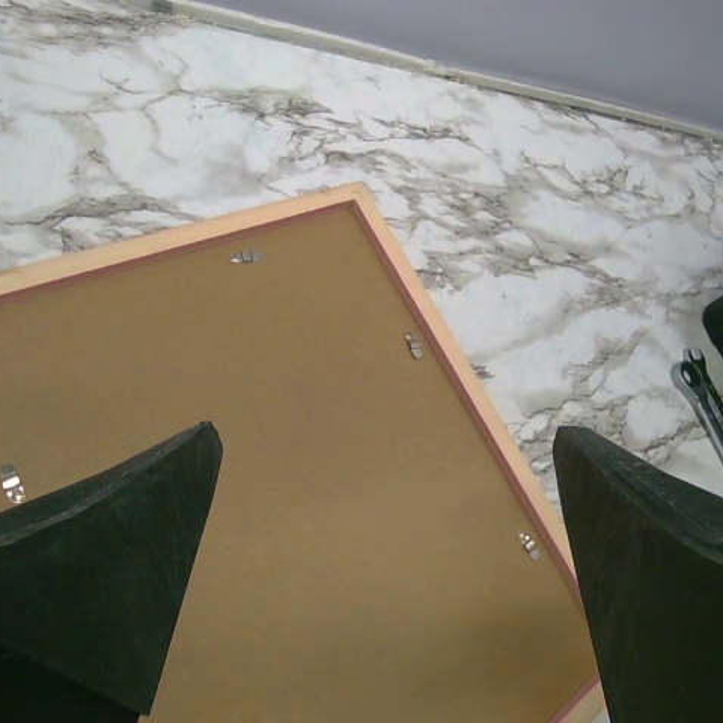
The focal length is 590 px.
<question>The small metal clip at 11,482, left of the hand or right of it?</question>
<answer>Left</answer>
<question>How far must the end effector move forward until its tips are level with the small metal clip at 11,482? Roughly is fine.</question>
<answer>Approximately 8 cm</answer>
